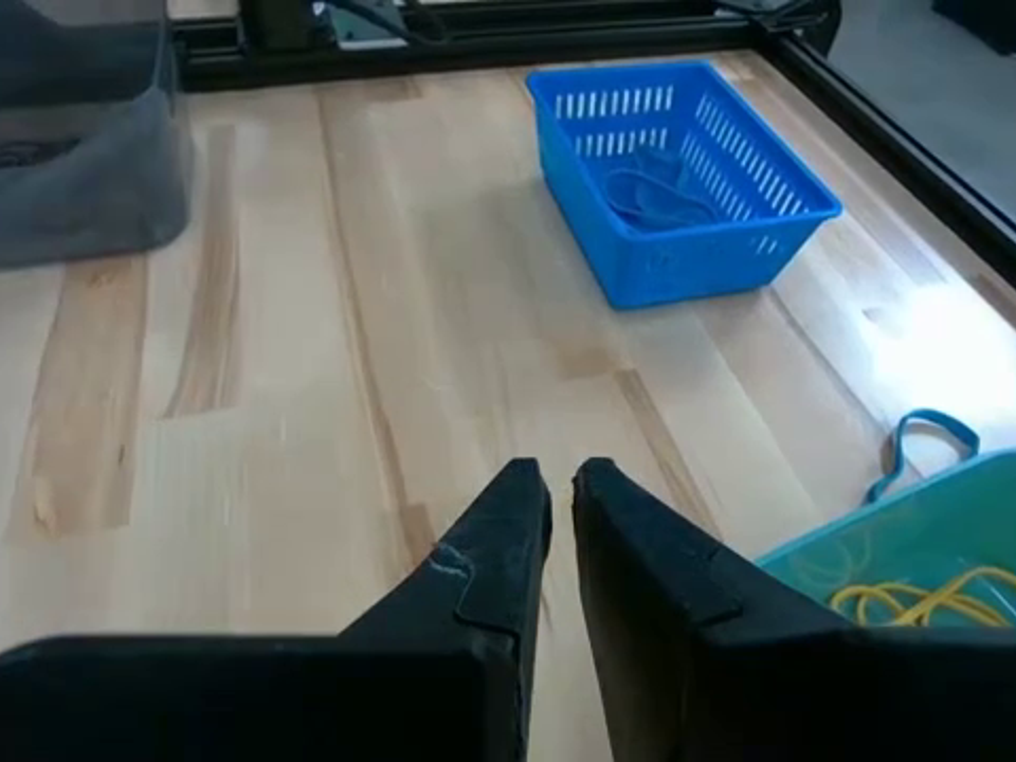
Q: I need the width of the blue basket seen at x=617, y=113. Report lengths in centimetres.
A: 12.0
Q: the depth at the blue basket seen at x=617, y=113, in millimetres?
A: 400
